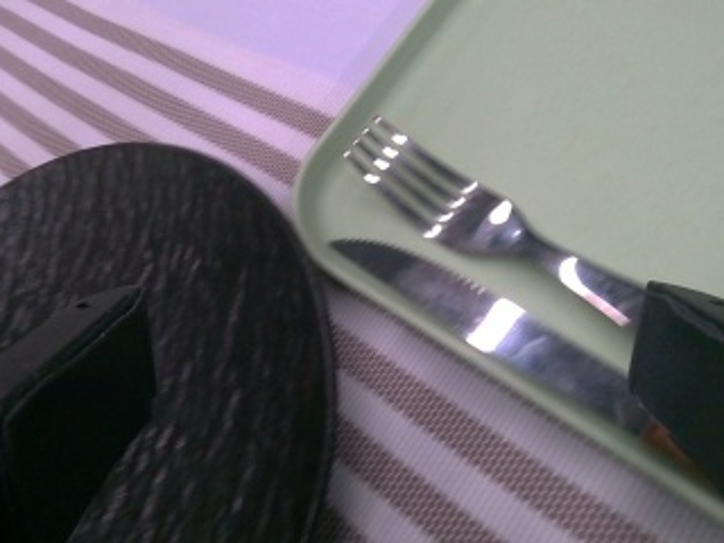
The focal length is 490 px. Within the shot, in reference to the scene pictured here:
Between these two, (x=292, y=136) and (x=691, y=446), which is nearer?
(x=691, y=446)

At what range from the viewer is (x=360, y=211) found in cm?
17.7

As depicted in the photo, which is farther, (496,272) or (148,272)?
(148,272)

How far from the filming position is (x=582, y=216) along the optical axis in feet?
0.515

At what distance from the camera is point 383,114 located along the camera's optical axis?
189 millimetres

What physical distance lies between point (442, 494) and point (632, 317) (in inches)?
2.89

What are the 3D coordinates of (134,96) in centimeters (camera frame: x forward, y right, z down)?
(23.7, -11.3, -8.7)

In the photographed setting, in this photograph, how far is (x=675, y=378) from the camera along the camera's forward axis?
8.2 cm

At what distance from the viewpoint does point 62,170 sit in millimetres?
198

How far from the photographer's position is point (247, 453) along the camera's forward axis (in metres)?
0.142

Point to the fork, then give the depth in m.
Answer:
[471, 216], 0.166 m

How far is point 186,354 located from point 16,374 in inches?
4.22

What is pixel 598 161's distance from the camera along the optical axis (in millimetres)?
163

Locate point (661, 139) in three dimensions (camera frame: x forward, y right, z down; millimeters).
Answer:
(160, 95, -42)

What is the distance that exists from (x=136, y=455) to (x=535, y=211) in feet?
0.497

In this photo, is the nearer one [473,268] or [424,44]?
[473,268]

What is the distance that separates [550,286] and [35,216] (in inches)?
7.86

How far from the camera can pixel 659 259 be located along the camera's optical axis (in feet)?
0.481

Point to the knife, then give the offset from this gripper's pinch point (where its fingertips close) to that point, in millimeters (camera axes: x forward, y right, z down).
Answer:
(494, 329), offset (34, 35, 10)
